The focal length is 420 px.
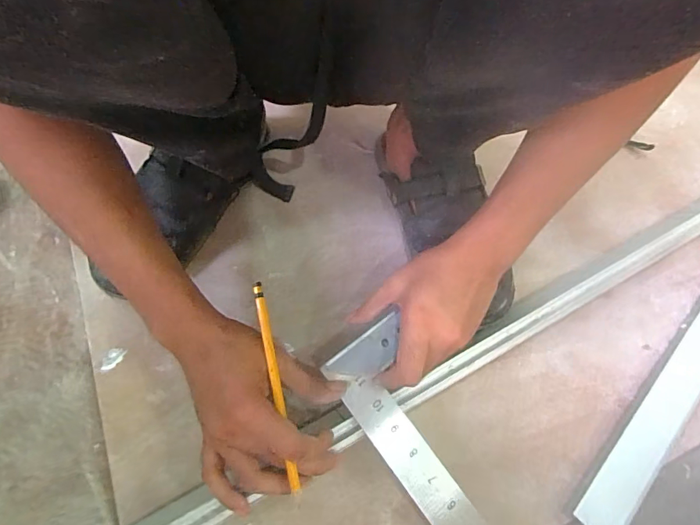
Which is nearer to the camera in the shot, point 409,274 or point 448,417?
point 409,274

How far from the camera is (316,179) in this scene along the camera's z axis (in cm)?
54.7

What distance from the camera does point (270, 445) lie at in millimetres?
312

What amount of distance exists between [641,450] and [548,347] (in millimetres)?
118

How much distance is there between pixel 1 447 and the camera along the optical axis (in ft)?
1.267

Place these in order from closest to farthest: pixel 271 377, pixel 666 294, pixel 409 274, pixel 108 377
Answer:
1. pixel 271 377
2. pixel 409 274
3. pixel 108 377
4. pixel 666 294

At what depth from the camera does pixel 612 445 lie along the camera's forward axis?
16.00 inches

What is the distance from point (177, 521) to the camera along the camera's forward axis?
13.07 inches

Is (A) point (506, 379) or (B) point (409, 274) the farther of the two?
(A) point (506, 379)

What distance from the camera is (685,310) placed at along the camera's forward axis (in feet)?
1.613

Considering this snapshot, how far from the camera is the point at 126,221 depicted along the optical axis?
1.085 ft

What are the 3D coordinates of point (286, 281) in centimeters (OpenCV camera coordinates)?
(-7.1, 2.2, 47.4)

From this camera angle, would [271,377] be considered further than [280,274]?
No

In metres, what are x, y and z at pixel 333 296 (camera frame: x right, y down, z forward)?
(-0.018, 0.038, 0.472)

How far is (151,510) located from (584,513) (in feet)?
1.230

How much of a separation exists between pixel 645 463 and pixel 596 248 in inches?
9.41

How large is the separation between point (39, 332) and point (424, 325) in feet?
1.313

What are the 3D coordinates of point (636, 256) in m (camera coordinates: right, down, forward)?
(0.319, -0.006, 0.480)

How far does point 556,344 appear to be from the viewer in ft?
1.519

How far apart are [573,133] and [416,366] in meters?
0.219

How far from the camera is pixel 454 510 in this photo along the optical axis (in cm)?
35.5

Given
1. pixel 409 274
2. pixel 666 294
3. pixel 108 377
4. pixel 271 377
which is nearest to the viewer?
pixel 271 377

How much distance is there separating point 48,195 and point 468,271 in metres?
0.339
